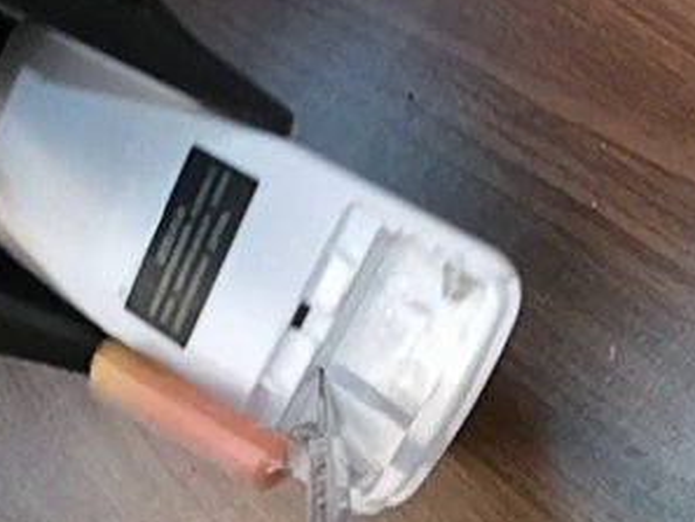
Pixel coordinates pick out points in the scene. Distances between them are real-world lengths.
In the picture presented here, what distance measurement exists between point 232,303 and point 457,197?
7.4 cm

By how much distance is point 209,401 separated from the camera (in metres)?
0.148

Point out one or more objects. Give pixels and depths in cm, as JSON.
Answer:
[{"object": "slim silvery screwdriver", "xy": [321, 513], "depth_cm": 11.3}]

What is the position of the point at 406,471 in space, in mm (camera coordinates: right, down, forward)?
(11, 38, 139)

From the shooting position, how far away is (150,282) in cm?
15.1

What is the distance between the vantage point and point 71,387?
0.709ft

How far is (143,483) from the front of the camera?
201 mm

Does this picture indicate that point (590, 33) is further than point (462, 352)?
Yes

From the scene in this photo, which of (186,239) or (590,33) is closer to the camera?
(186,239)

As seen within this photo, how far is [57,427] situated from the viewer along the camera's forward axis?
0.703ft

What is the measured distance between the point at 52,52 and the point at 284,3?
89 mm

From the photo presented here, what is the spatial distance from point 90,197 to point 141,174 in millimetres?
13

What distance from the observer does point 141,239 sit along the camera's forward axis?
151 millimetres

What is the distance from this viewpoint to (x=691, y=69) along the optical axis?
18.4 centimetres

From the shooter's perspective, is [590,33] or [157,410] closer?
[157,410]

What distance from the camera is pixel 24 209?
16.1 centimetres

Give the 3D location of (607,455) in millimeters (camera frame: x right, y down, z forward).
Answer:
(58, 44, 168)
